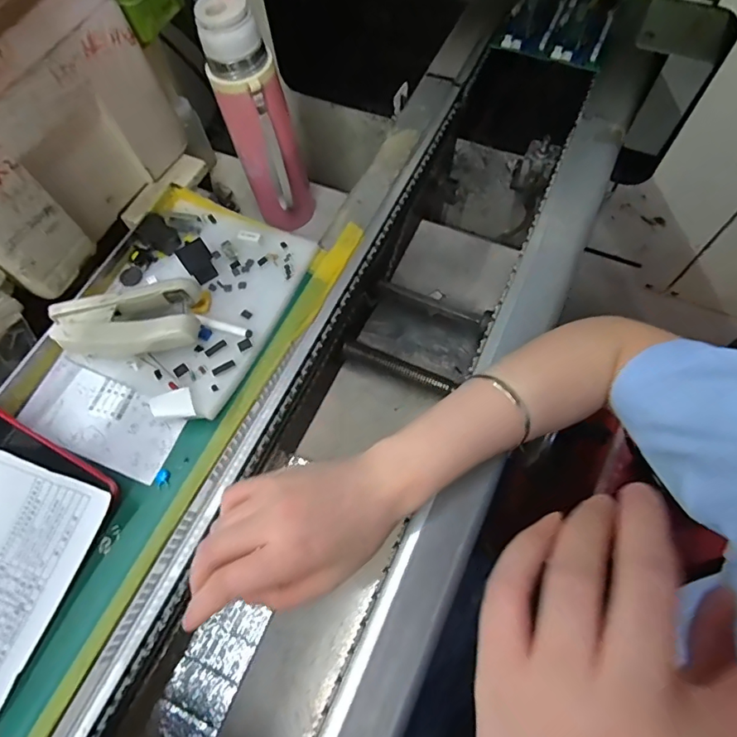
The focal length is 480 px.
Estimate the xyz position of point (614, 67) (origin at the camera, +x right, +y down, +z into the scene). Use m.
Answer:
(0.275, -0.335, 0.537)

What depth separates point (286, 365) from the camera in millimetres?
405

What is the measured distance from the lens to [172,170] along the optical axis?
57.2 cm

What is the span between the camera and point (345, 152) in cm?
71.2

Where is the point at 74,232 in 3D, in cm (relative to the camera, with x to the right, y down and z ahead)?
(-29.8, -13.8, 48.7)

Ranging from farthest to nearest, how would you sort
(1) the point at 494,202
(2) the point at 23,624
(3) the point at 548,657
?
1. (1) the point at 494,202
2. (2) the point at 23,624
3. (3) the point at 548,657

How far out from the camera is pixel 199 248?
43.3 cm

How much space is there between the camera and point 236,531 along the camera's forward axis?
26.1 centimetres

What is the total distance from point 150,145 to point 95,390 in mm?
292

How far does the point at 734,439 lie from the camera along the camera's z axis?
0.232 metres

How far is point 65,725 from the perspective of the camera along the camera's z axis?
1.027ft

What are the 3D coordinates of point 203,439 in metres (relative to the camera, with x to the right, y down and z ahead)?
(-0.131, 0.056, 0.382)

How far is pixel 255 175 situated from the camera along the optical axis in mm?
532

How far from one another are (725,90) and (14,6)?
23.97 inches

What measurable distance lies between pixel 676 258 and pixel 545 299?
1.055ft

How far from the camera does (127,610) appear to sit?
0.331 m

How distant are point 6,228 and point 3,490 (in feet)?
0.770

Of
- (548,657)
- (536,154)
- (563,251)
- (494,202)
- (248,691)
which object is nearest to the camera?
(548,657)

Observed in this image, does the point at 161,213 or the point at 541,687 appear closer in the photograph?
the point at 541,687

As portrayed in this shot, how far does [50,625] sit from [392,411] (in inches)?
12.98

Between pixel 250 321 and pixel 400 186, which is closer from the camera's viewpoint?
pixel 250 321

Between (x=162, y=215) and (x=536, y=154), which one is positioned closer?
(x=162, y=215)

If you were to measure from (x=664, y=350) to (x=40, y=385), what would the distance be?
1.574 ft
